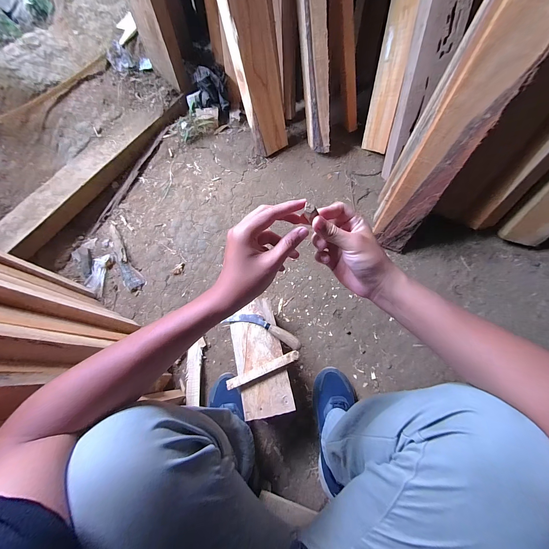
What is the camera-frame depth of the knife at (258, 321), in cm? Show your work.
Edges: (225, 319), (301, 346)
Actual size across the line of sight ≈ 20.4 cm
Apparent size = √((301 - 225)² + (346 - 319)²) = 81 px
Focal length ≈ 240 px
Distance from the camera = focal length × actual size / apparent size = 240 × 20.4 / 81 = 60.4 cm
